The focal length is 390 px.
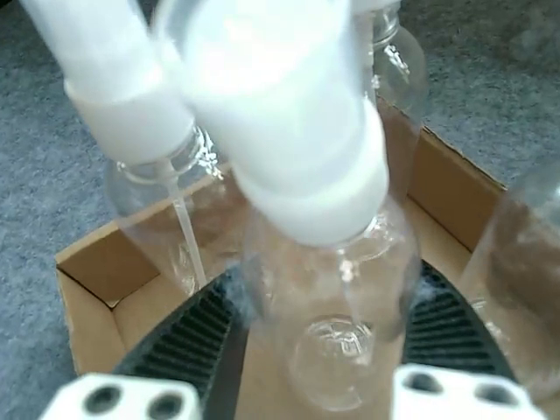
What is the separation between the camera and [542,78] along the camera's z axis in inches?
8.74

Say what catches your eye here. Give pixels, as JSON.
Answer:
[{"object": "held bottle", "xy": [324, 351]}]

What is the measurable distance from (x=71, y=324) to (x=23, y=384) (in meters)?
0.06

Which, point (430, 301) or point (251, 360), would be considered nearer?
point (430, 301)

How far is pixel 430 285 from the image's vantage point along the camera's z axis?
0.10 metres

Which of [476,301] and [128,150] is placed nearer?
[128,150]

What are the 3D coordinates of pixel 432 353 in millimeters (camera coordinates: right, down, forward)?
(32, 30, 83)

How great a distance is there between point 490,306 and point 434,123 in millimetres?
106

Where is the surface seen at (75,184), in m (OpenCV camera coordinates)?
(-0.121, -0.015, 0.236)

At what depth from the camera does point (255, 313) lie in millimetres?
105

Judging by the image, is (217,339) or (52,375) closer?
(217,339)

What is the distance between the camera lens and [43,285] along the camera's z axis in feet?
0.65

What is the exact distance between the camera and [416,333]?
9.0 cm

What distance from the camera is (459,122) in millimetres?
214

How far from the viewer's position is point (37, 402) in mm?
167

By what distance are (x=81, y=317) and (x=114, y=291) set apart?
28mm

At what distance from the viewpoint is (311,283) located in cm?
9.2

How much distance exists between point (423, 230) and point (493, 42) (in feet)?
0.48
